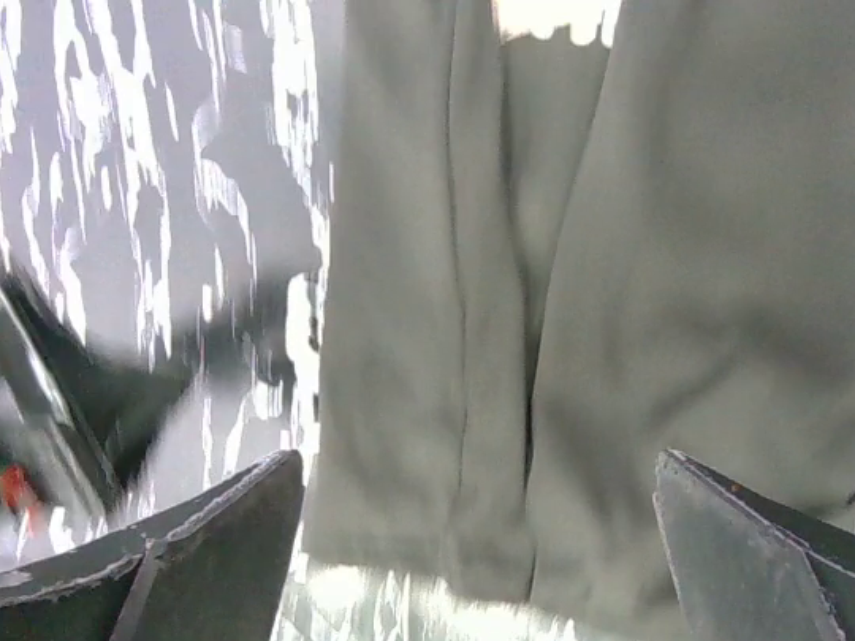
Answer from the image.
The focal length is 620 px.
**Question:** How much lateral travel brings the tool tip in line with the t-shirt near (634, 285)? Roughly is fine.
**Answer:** 6 cm right.

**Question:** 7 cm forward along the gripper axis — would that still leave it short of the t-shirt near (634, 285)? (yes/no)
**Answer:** Yes.

